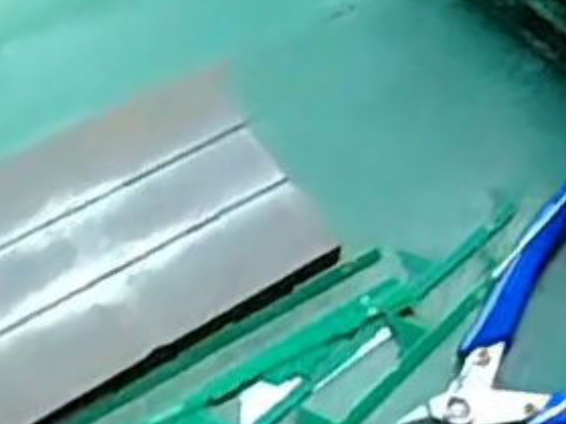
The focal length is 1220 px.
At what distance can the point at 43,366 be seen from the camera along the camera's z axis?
0.415 m

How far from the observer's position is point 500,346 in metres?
0.421

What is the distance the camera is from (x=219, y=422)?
410mm

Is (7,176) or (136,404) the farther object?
(7,176)

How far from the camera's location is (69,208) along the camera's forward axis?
44.7 centimetres

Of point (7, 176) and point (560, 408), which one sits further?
point (7, 176)

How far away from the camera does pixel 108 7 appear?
1.810 ft

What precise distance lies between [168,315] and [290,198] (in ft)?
0.205

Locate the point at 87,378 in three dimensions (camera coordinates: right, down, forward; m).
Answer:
(-0.064, 0.055, 0.415)

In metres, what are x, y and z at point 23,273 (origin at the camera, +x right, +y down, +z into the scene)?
(-0.090, 0.021, 0.433)

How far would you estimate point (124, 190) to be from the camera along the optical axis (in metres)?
0.449

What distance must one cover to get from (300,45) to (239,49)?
27mm

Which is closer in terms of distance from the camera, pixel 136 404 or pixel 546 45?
pixel 136 404

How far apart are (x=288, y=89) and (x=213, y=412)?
182 millimetres

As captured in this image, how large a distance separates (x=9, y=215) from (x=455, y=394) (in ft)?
0.567

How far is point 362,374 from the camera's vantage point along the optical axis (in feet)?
1.381

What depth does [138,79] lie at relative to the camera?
0.542m

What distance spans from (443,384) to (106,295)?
0.394ft

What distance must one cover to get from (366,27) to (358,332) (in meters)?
0.168

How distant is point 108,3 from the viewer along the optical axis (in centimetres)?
55.2

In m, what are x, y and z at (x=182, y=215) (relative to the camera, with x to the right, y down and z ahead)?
(-0.036, 0.001, 0.444)
